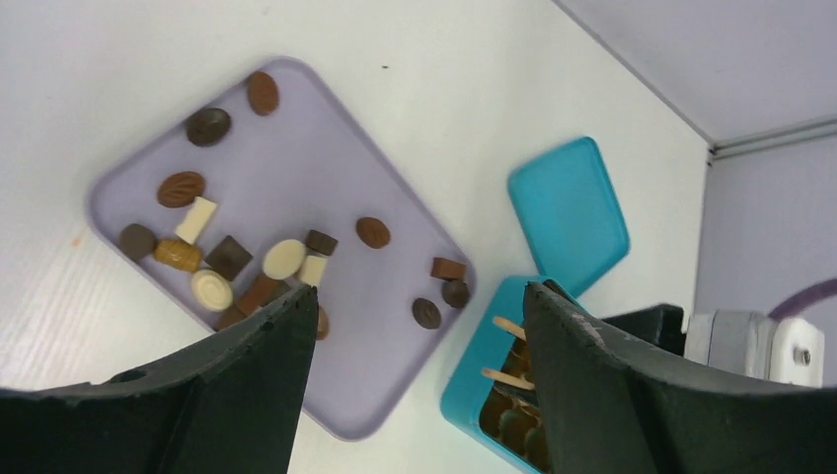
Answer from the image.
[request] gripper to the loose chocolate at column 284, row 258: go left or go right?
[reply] Left.
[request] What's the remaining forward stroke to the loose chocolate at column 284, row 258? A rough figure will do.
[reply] 0.13 m.
